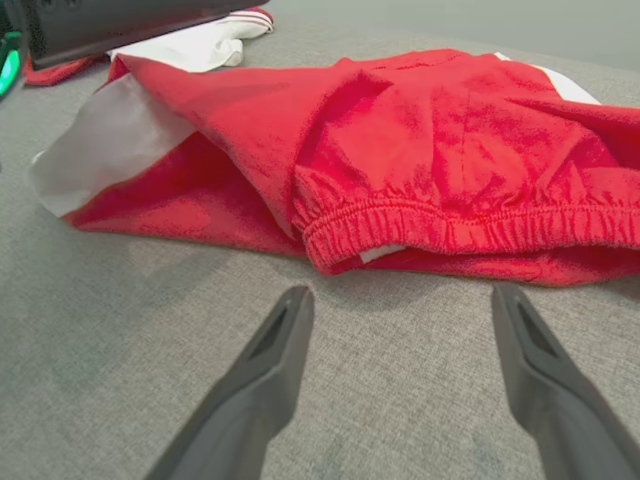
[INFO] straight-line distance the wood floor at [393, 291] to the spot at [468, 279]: Not in this picture.
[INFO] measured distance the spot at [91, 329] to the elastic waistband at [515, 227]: 7.3in.
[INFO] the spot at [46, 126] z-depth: 15.0in.
